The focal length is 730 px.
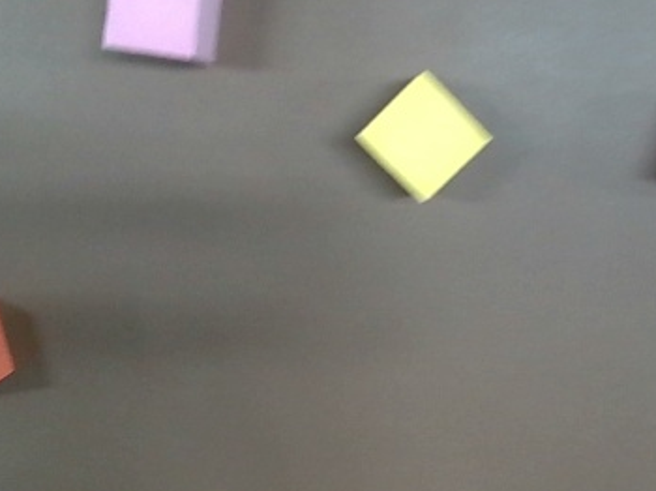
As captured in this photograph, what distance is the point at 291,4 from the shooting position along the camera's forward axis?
1.732 feet

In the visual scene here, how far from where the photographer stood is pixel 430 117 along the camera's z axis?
0.475 meters

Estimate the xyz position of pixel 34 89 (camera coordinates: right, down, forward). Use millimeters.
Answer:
(-216, -116, 553)

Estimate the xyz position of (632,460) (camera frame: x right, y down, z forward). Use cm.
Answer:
(24.6, 17.4, 56.7)

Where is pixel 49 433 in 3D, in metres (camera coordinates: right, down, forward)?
(-0.224, 0.153, 0.600)

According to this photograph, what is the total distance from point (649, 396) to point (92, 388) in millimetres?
443

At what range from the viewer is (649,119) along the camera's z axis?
20.49 inches

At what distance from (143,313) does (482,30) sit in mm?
335

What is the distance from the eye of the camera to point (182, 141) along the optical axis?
551mm

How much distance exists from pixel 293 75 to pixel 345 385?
0.241 m

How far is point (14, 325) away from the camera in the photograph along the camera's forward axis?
586 millimetres

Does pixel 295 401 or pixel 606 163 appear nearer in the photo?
pixel 606 163

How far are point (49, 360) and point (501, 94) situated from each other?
40.7cm

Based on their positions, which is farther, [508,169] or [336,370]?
[336,370]

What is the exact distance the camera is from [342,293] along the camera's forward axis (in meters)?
0.562

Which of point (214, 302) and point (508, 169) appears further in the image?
point (214, 302)

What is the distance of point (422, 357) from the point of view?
566mm

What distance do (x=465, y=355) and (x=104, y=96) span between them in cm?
33.7

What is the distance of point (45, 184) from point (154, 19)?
0.544 feet

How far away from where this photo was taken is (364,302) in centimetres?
56.2

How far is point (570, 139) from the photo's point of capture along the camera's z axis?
52.8cm
